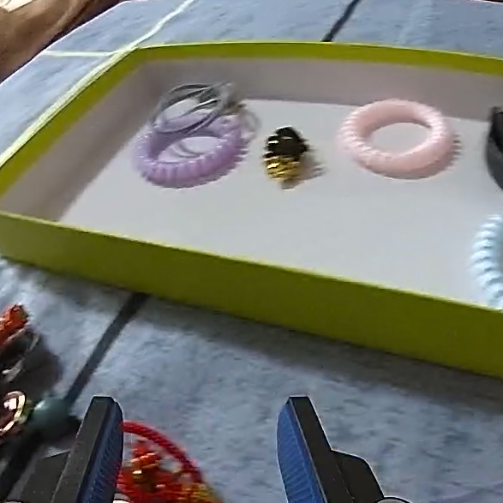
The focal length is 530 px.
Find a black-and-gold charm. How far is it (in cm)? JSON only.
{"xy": [287, 148], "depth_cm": 21.8}
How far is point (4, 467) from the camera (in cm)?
15.9
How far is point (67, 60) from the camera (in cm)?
39.7
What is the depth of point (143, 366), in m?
0.175
